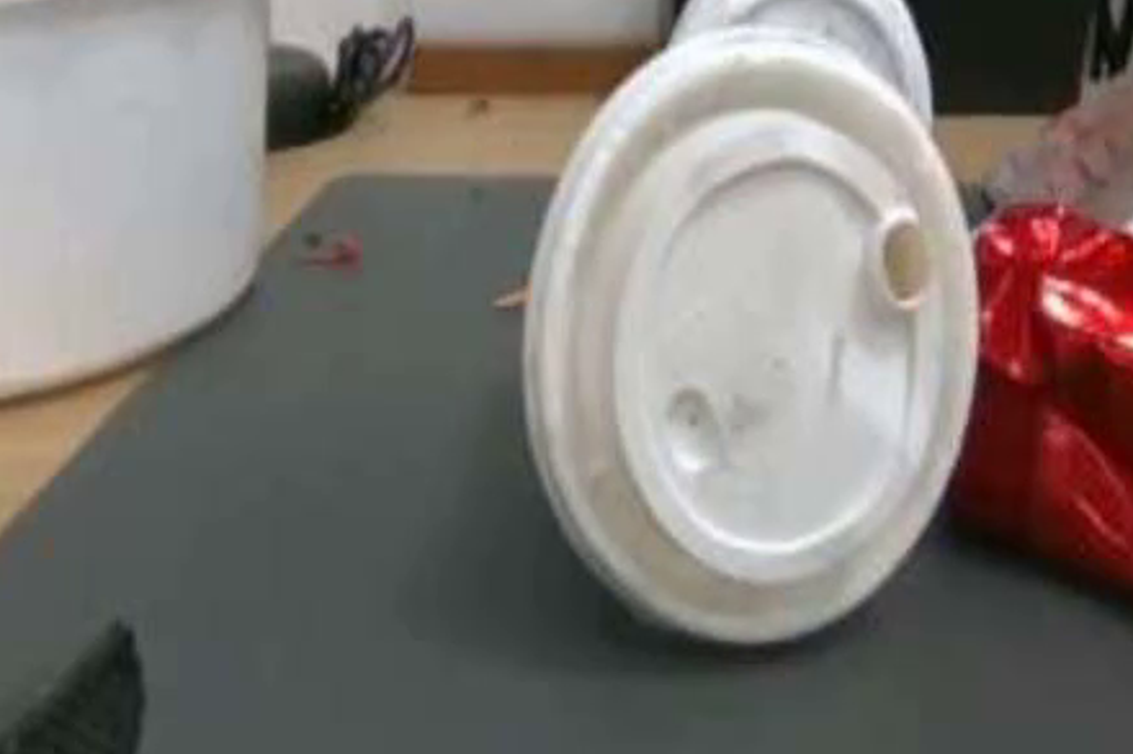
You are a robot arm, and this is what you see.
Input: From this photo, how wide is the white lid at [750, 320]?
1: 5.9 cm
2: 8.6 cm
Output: 2
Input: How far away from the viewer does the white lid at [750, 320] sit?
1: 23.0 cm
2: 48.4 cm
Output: 1
